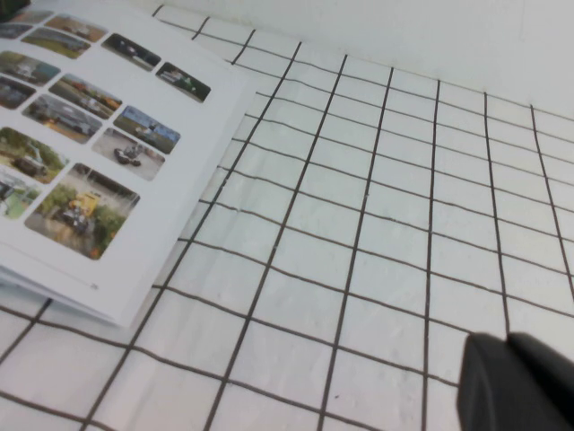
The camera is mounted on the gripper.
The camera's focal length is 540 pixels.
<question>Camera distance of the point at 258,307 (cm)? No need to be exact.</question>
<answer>31 cm</answer>
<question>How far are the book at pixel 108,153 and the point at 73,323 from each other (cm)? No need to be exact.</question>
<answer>12 cm</answer>
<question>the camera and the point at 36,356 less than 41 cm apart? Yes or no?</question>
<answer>yes</answer>
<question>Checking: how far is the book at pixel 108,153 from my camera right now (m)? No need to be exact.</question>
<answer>0.34 m</answer>
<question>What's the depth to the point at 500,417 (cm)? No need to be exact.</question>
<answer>9 cm</answer>
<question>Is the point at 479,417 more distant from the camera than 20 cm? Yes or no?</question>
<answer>no</answer>
